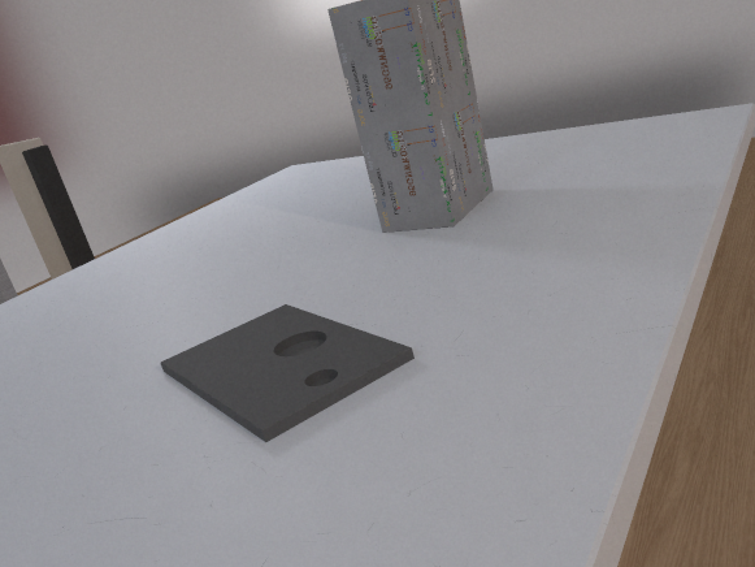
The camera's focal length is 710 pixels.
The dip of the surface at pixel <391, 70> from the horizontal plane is 90 degrees.
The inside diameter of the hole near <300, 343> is 3.8 centimetres.
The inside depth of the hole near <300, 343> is 0.7 centimetres.
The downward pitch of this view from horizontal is 19 degrees.
